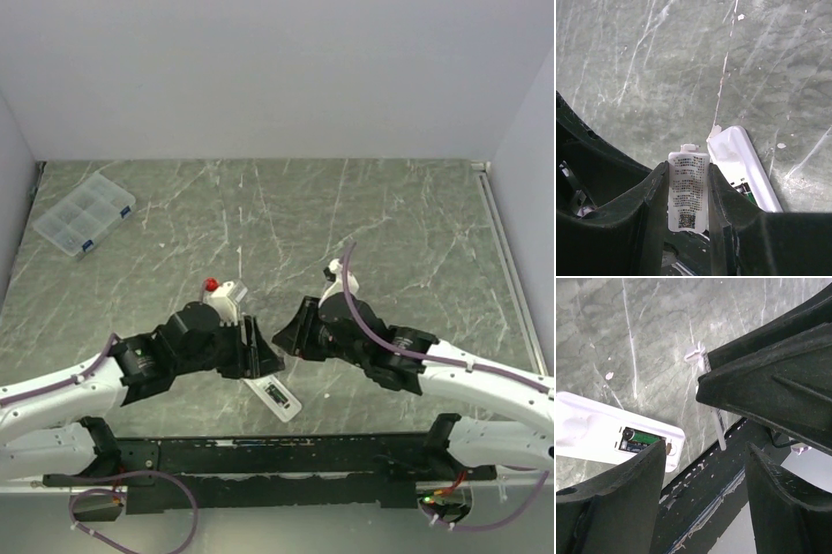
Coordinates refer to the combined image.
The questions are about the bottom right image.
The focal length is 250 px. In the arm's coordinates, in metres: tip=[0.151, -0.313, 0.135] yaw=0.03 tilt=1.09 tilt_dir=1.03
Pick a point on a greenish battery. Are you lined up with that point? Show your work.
Greenish battery: at (642, 437)
Going straight down, the gripper lands at: (626, 433)
Gap right in the picture ≈ 0.017 m
Gap up in the picture ≈ -0.005 m
Picture right, in the arm's axes = (cos(yaw), sin(yaw)) = (cos(0.03), sin(0.03)) = (1.000, 0.030)
Picture up, in the arm's axes = (-sin(yaw), cos(yaw)) = (-0.030, 1.000)
Move = gap right × picture right + gap up × picture up = 0.017 × (1.000, 0.030) + (-0.005) × (-0.030, 1.000) = (0.017, -0.004) m
Target = tip + move = (0.151, -0.313) + (0.017, -0.004) = (0.168, -0.317) m
Distance to move = √(0.017² + (-0.004)²) = 0.017 m
Lined up (within 0.02 m)? 0.017 < 0.02, so yes
